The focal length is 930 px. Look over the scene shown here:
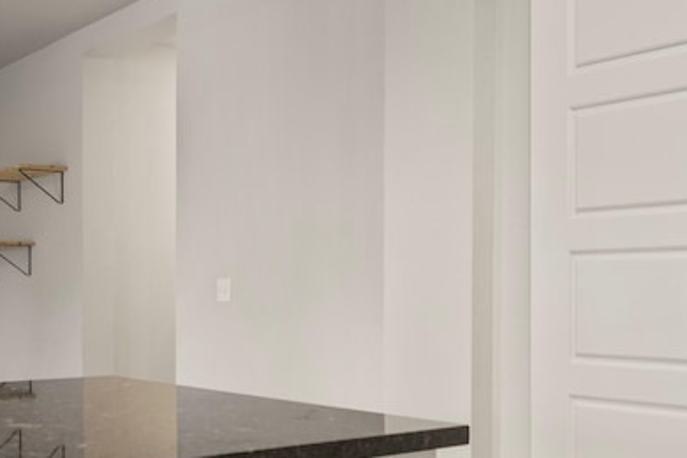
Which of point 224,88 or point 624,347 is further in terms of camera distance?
point 224,88

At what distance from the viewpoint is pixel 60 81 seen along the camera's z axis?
5338 millimetres

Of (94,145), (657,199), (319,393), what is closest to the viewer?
(657,199)

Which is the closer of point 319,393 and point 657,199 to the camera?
point 657,199

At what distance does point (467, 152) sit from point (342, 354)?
0.95 meters

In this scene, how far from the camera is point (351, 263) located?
3278 mm

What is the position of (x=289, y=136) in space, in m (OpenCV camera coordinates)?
(-0.21, -0.36, 3.64)

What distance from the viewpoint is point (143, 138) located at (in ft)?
17.4

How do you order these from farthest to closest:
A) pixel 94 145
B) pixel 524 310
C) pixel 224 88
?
1. pixel 94 145
2. pixel 224 88
3. pixel 524 310

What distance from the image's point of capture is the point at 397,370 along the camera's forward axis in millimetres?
2910

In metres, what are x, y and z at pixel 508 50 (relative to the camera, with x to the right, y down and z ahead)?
(0.48, -0.52, 2.76)

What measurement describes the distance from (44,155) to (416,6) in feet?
10.5

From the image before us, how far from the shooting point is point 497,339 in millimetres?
2731

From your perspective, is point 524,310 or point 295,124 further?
point 295,124

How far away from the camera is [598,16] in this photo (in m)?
2.44

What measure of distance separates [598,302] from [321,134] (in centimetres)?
142

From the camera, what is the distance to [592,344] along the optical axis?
240 centimetres

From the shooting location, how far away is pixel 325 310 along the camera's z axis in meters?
3.38

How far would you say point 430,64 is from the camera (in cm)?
287

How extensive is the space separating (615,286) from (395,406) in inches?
34.4

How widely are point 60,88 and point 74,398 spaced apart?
3.94 m

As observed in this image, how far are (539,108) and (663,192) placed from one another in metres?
0.47

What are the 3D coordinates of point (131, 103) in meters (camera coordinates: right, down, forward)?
(-1.19, -0.70, 5.29)
